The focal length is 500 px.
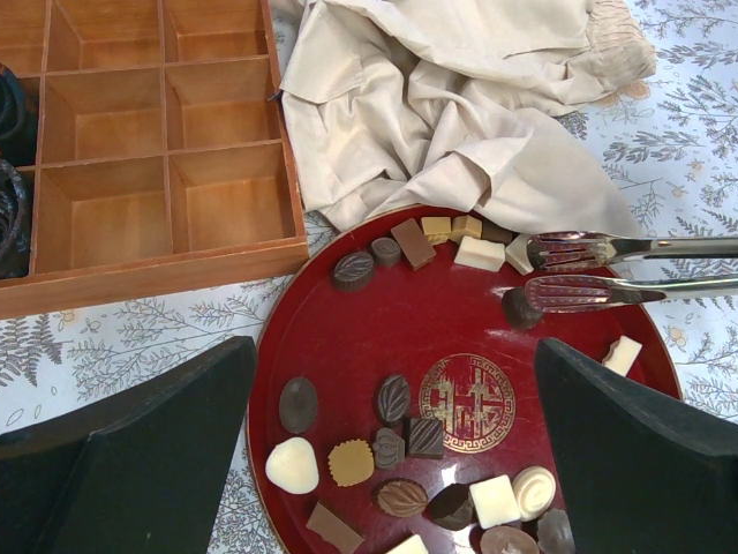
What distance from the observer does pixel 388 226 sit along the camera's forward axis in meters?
0.382

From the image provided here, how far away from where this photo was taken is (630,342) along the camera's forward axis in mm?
352

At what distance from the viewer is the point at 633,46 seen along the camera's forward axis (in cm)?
44.7

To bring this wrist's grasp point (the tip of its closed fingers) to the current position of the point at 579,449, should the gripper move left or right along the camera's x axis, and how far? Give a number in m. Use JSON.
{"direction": "right", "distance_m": 0.040}

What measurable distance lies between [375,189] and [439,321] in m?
0.114

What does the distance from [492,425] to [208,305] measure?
22.2 cm

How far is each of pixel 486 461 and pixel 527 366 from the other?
7.6 cm

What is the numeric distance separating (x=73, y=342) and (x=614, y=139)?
1.580 ft

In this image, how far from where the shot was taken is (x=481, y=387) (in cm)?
35.3

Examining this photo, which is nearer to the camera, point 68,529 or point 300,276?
point 68,529

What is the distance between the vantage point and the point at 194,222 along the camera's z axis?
392mm

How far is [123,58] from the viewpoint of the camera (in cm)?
45.2

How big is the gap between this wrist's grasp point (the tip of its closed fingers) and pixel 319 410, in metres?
0.207

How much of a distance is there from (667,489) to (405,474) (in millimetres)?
270

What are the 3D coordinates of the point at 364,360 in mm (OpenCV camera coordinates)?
(-2, 60, 356)

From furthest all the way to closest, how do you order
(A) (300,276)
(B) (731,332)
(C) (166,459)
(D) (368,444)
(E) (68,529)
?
(B) (731,332)
(A) (300,276)
(D) (368,444)
(C) (166,459)
(E) (68,529)

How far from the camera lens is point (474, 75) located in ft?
1.331

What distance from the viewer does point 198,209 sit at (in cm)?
39.7

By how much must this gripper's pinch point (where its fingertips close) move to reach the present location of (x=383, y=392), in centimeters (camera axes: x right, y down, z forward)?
(0.2, 5.9, 18.8)

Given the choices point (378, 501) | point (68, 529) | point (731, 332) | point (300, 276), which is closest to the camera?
point (68, 529)

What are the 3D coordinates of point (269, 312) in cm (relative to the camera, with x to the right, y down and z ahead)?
(-7.3, 2.6, 37.1)

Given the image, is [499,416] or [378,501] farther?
[499,416]

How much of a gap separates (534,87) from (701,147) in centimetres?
18.6

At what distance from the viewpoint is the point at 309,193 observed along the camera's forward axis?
378 mm

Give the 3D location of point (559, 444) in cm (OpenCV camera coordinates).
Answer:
(4.9, 4.3, 12.4)

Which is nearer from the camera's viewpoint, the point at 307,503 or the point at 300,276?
the point at 307,503

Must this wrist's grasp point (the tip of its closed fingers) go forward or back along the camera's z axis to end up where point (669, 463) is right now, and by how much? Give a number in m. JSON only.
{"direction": "back", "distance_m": 0.076}
